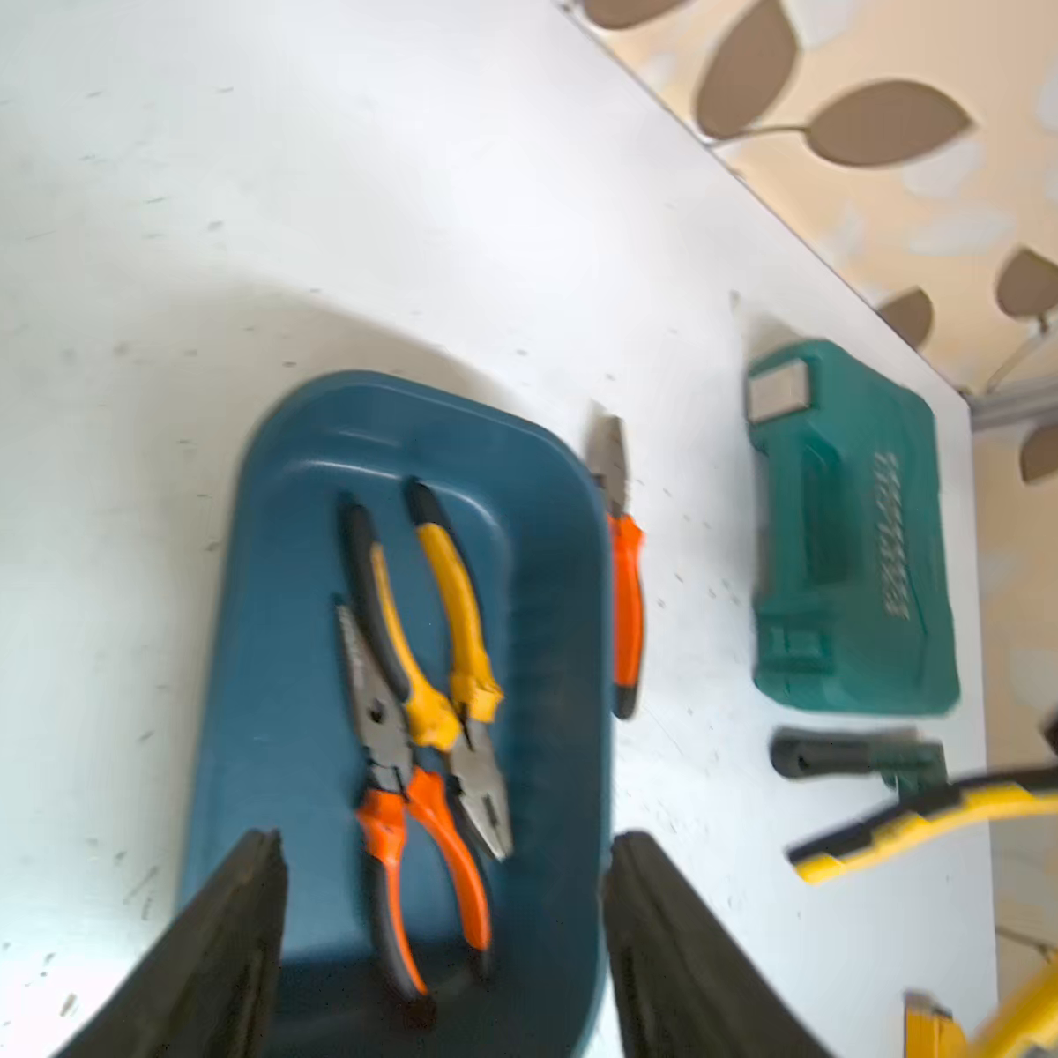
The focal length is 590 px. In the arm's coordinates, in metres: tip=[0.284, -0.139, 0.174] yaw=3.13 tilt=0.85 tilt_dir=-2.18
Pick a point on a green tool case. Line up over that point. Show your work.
Green tool case: pixel (851, 549)
Going straight down, the gripper lands at: (222, 739)
Offset right in the image ≈ 0.386 m
Offset up in the image ≈ 0.094 m
Image right, in the arm's axes = (cos(yaw), sin(yaw)) = (cos(3.13), sin(3.13)) = (-1.000, 0.012)
Image up, in the arm's axes = (-sin(yaw), cos(yaw)) = (-0.012, -1.000)
Move = offset right × image right + offset up × image up = 0.386 × (-1.000, 0.012) + 0.094 × (-0.012, -1.000) = (-0.387, -0.089) m
Goal = tip + move = (0.284, -0.139) + (-0.387, -0.089) = (-0.103, -0.228) m
Length of the move = √((-0.387)² + (-0.089)²) = 0.397 m
Already lined up (within 0.02 m)? 0.397 ≥ 0.02, so no
